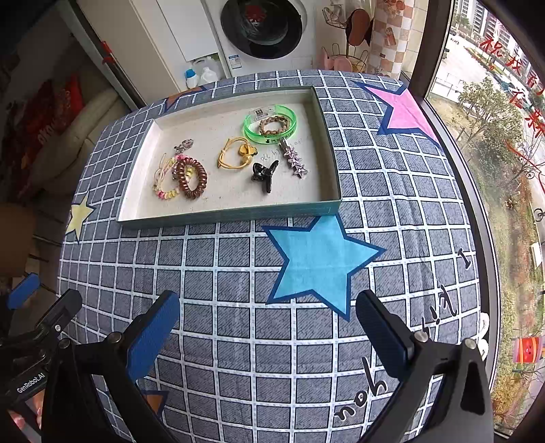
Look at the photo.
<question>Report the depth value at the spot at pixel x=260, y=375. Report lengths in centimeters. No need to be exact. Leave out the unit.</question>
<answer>18</answer>
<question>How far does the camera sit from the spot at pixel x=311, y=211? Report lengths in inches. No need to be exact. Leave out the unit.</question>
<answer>9</answer>
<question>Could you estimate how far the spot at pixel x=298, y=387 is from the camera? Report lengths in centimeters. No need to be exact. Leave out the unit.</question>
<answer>17</answer>
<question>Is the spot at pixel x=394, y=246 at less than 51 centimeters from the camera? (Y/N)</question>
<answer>Y.</answer>
